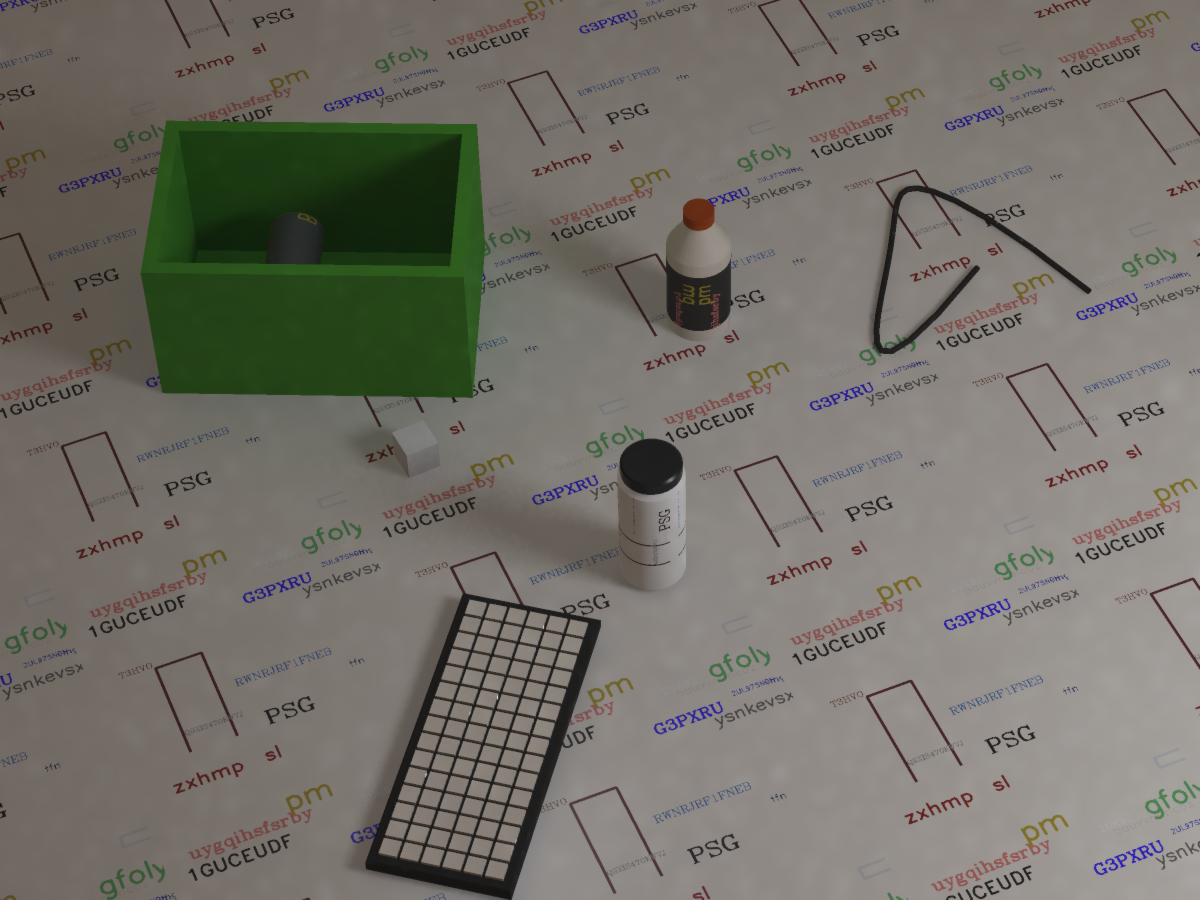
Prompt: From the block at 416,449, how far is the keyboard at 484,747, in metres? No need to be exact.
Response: 0.3

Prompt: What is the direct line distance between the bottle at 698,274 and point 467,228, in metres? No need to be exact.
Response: 0.2

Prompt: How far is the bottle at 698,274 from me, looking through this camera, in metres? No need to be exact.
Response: 3.3

